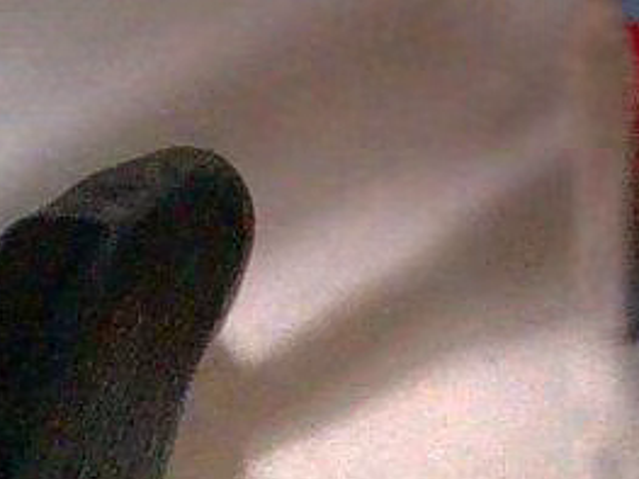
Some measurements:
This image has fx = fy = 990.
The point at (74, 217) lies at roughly 8.0cm from the camera.
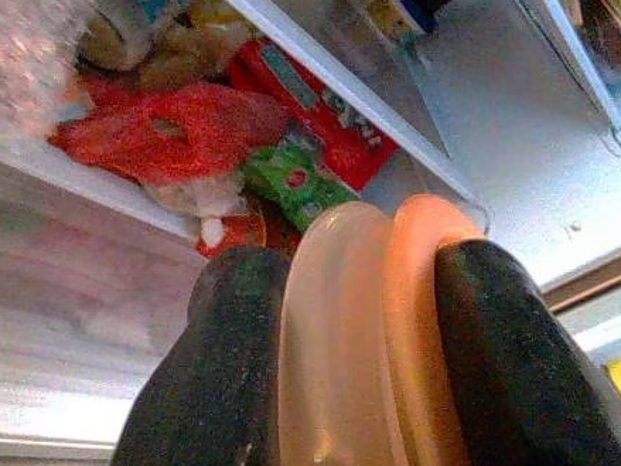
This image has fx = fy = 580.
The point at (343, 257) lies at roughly 9.7cm from the camera.
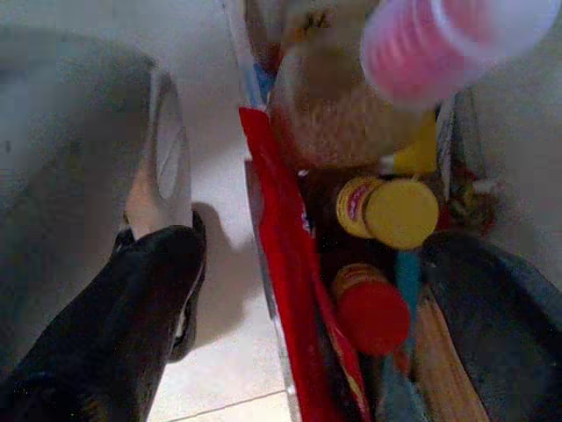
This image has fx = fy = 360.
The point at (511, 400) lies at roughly 6.7cm from the camera.
